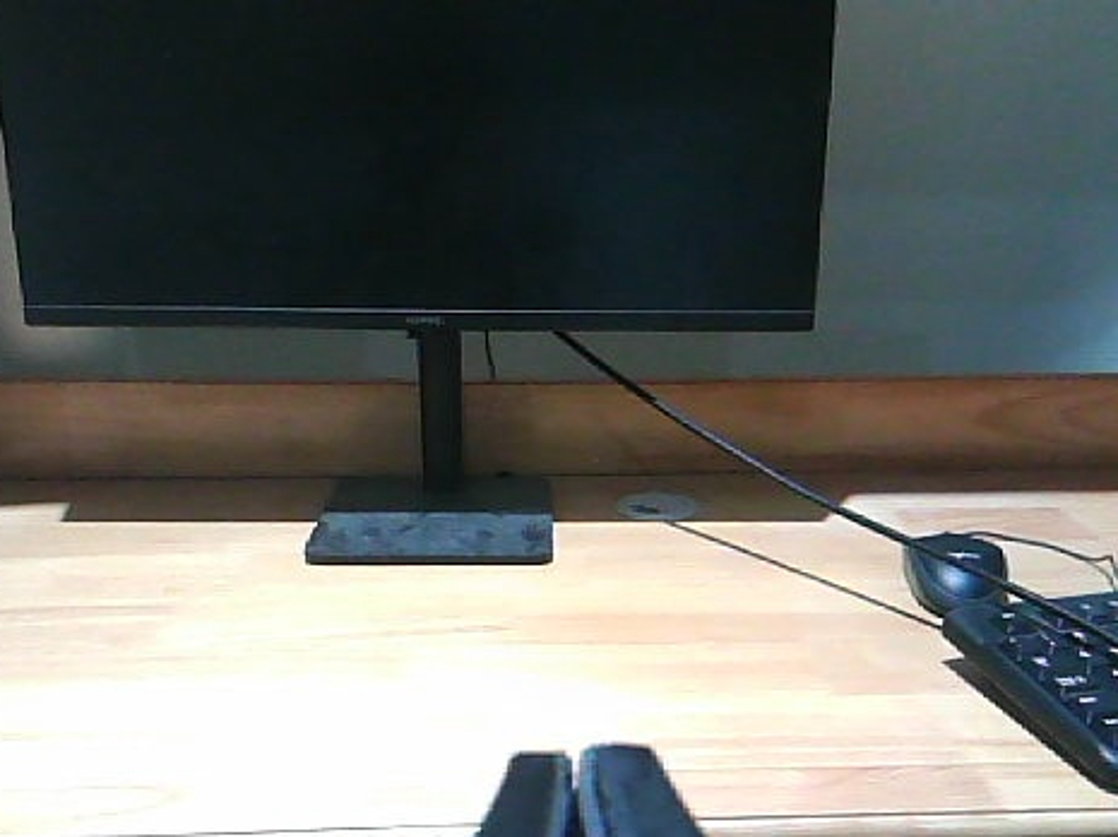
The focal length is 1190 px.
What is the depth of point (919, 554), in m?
0.760
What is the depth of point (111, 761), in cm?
57.6
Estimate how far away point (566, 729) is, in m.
0.613
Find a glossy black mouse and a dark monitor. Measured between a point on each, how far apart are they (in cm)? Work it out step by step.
Glossy black mouse: pixel (953, 578), depth ~ 75.2 cm
Dark monitor: pixel (412, 157), depth ~ 78.0 cm
Gap across the image ~ 43.8 cm
Depth gap = 78.0 - 75.2 = 2.8 cm
Total distance = sqrt(gap across the image**2 + depth gap**2) = sqrt(43.8**2 + 2.8**2) = 43.9 cm
